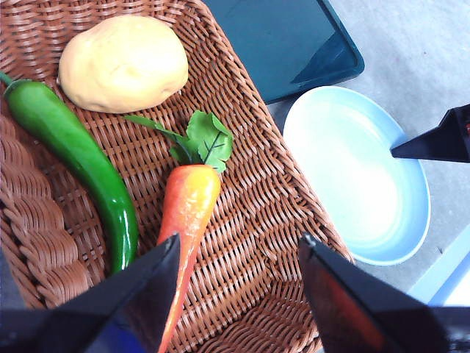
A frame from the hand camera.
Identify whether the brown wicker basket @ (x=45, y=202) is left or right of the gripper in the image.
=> Left.
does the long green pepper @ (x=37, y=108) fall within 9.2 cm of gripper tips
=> No.
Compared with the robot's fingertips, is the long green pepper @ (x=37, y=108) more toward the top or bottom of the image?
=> Top.
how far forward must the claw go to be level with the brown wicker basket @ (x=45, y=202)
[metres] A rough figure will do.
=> Approximately 0.07 m.
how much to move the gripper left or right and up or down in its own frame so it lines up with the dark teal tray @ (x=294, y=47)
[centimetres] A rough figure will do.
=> 7 cm to the right and 8 cm up.
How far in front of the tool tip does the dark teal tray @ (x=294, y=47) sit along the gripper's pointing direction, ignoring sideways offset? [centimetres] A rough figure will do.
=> Approximately 33 cm.
